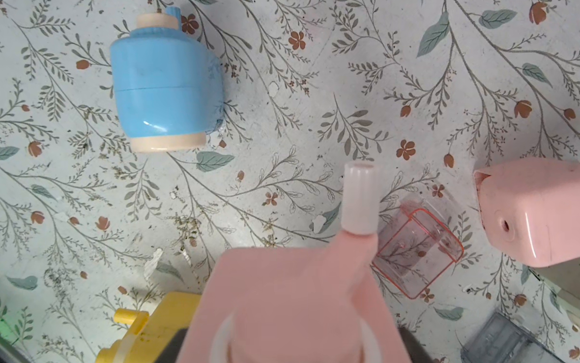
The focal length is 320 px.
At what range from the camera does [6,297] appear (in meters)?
0.31

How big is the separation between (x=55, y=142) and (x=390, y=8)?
30.1 cm

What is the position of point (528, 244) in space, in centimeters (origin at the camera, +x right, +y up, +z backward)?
(16.0, -3.9, -21.4)

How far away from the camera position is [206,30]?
264 mm

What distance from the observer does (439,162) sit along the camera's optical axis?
281 mm

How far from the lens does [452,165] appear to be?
0.28m

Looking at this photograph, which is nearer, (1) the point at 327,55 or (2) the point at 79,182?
(1) the point at 327,55

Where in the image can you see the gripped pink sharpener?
(297,351)

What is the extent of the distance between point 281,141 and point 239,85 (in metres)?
0.06

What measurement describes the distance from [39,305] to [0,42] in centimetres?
21.7

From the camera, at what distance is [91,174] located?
288mm

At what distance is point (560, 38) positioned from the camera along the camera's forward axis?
0.26 m

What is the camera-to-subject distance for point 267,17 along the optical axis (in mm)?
261

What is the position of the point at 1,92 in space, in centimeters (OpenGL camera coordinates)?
(-24.1, 7.0, -27.6)

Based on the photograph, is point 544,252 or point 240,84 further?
point 240,84

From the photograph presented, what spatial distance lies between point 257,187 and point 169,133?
10.3 cm

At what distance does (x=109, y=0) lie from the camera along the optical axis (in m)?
0.26
